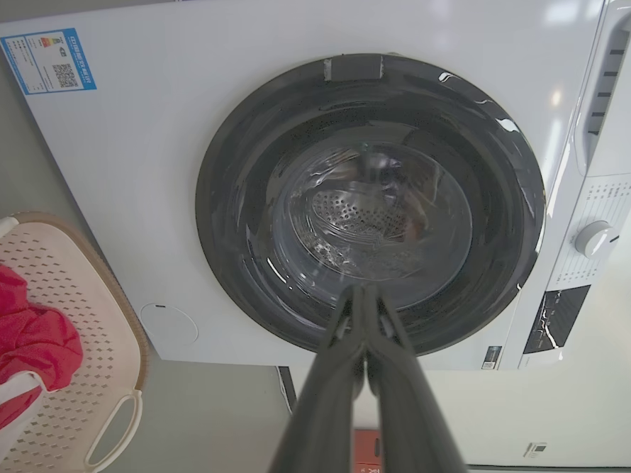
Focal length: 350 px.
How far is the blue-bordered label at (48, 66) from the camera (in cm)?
42.0
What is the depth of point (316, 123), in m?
0.435
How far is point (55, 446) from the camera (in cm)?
42.1
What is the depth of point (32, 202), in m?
0.484
